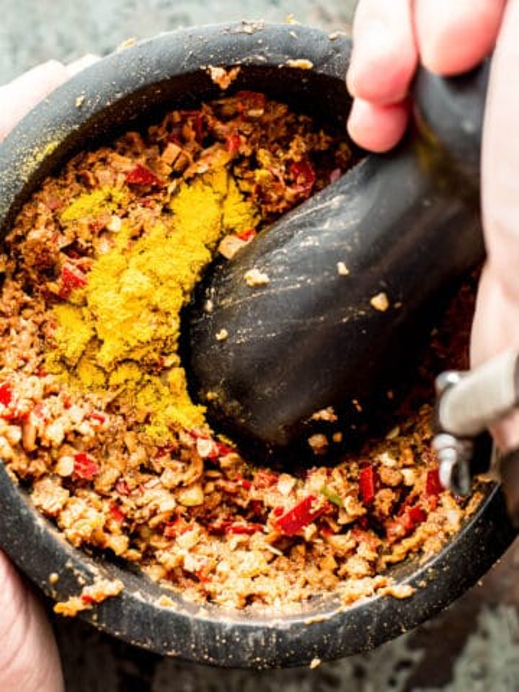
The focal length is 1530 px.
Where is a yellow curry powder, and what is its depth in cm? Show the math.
Position in the image: (144, 300)
Edge pixels: (110, 392), (205, 173)
Size in the image = √((205 - 110)² + (392 - 173)²) = 239 px
Real size ≈ 6.1 cm
Depth = focal length × real size / size in the image = 1530 × 6.1 / 239 = 39.1 cm
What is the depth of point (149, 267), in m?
0.387
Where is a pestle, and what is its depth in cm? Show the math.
Position in the image: (343, 280)
Edge pixels: (219, 424), (488, 64)
Size in the image = √((488 - 219)² + (424 - 64)²) = 449 px
Real size ≈ 10.4 cm
Depth = focal length × real size / size in the image = 1530 × 10.4 / 449 = 35.4 cm
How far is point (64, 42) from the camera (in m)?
0.482
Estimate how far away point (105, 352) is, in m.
0.386
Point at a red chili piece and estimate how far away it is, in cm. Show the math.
Position in the image: (300, 515)
Edge pixels: (280, 529), (319, 502)
Size in the image = √((319 - 280)² + (529 - 502)²) = 47 px
Real size ≈ 1.2 cm
Depth = focal length × real size / size in the image = 1530 × 1.2 / 47 = 39.1 cm
